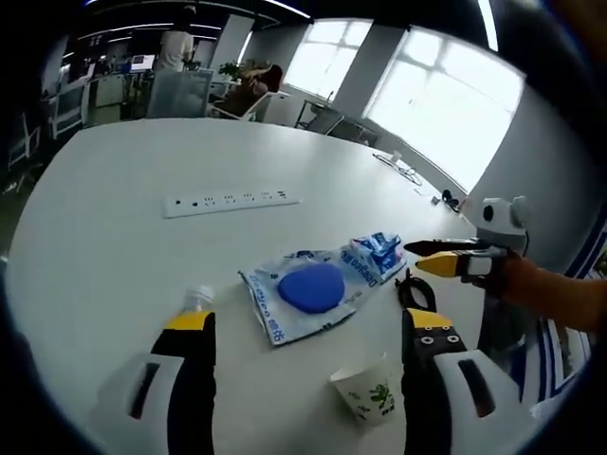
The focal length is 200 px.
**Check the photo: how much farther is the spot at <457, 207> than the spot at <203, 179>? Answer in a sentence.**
The spot at <457, 207> is more remote from the camera than the spot at <203, 179> by 885 mm.

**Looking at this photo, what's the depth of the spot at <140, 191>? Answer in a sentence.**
From the viewpoint of this photo, the spot at <140, 191> is 282 mm away.

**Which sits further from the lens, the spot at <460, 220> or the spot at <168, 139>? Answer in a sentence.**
Comparing the spot at <168, 139> with the spot at <460, 220>, the object at greater depth is the spot at <460, 220>.

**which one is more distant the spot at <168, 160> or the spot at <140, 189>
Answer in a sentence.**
Checking the spot at <168, 160> against the spot at <140, 189>, the farther from the camera turns out to be the spot at <168, 160>.

